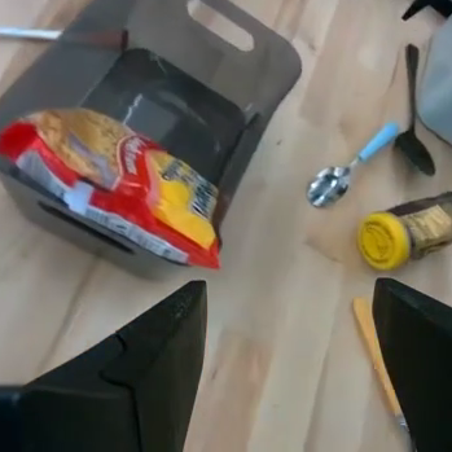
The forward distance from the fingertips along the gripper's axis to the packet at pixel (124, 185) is 9.4 centimetres.
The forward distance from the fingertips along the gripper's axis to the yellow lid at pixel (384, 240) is 22.9 centimetres.
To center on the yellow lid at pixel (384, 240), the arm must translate right.
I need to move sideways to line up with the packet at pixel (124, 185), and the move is 7.1 centimetres left.
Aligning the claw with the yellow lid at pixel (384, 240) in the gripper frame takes 9.8 centimetres right and 7.8 centimetres down.
